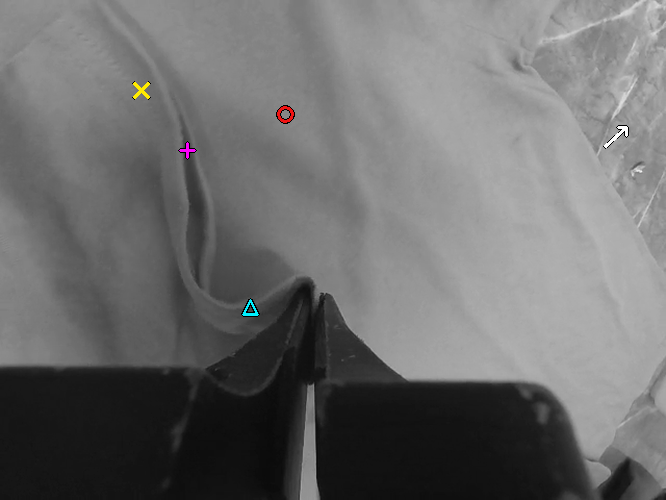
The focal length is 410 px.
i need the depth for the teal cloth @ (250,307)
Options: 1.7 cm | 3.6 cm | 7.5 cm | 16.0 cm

16.0 cm

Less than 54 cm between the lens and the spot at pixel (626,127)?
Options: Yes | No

Yes

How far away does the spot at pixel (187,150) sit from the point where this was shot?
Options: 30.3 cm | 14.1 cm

14.1 cm

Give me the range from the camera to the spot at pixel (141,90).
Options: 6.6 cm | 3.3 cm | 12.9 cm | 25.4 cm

12.9 cm

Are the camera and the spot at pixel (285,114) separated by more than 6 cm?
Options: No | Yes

Yes

